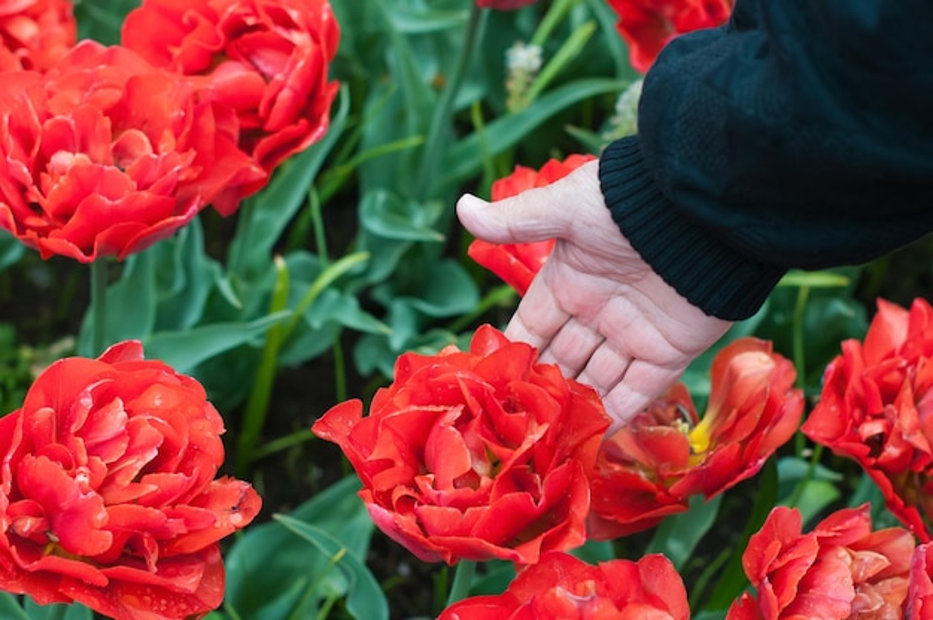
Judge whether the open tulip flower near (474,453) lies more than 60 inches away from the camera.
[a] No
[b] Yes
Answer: a
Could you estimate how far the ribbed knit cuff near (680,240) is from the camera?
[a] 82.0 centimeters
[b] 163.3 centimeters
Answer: a
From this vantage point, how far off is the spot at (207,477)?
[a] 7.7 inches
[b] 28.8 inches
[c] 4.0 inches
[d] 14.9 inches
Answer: b
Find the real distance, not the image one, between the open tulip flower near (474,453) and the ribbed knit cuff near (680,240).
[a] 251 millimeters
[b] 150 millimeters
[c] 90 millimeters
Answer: b
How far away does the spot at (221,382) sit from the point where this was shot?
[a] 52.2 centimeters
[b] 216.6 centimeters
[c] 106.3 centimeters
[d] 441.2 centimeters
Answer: c
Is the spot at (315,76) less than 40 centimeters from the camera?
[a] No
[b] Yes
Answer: a
